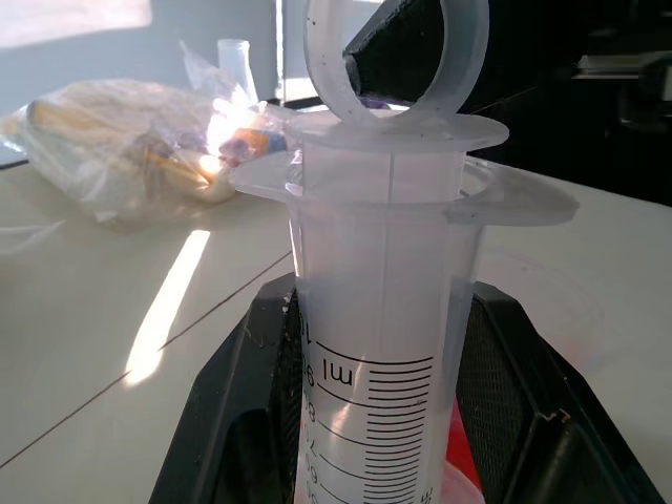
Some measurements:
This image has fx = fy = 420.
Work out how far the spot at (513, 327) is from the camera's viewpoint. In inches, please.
Approximately 2.9 in

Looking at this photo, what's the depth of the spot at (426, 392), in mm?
Approximately 83 mm

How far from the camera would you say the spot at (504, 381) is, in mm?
Approximately 66 mm

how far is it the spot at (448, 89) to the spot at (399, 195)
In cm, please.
Approximately 2.7 cm

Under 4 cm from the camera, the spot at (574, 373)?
No

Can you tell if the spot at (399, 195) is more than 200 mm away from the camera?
No

